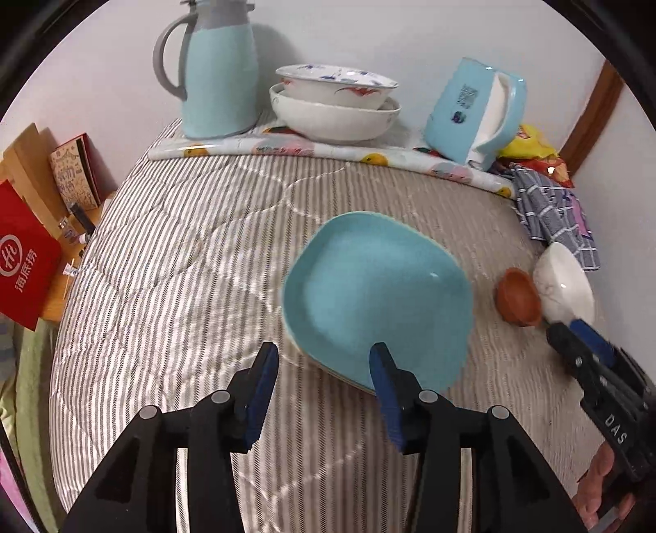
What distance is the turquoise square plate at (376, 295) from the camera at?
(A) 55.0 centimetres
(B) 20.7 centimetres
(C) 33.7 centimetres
B
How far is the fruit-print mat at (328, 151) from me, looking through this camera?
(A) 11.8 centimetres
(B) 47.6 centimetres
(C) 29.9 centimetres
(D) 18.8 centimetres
C
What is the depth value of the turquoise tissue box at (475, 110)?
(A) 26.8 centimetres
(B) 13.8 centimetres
A
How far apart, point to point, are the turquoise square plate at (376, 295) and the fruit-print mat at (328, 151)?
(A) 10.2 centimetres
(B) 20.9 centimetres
B
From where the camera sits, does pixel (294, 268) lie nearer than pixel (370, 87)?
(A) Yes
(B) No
A
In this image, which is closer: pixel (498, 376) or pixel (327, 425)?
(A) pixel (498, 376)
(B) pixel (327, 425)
B
